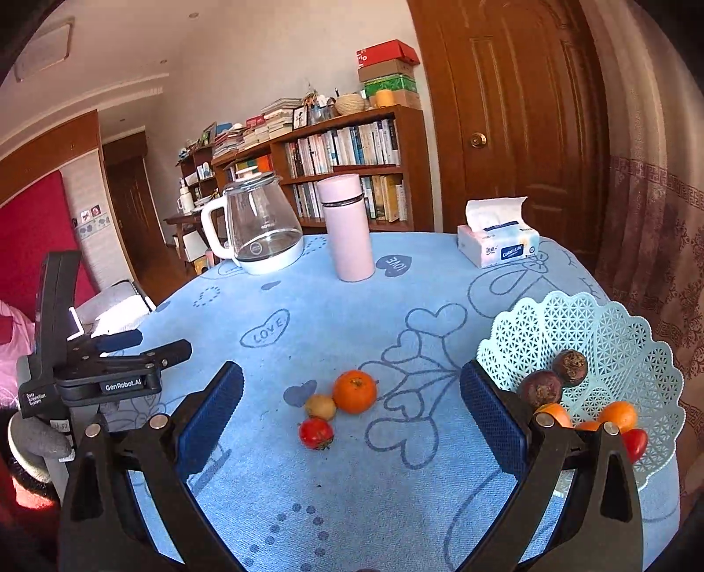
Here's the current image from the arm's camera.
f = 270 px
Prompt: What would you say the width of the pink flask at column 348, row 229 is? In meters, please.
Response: Approx. 0.064m

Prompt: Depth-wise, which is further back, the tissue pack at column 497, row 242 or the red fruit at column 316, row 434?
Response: The tissue pack

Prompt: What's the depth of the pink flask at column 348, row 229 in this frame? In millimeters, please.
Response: Approx. 395mm

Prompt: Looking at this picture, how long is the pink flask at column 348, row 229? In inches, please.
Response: Approx. 6.6in

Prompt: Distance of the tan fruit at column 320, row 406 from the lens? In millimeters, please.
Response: Approx. 217mm

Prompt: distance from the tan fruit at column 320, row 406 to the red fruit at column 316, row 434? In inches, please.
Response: Approx. 1.1in

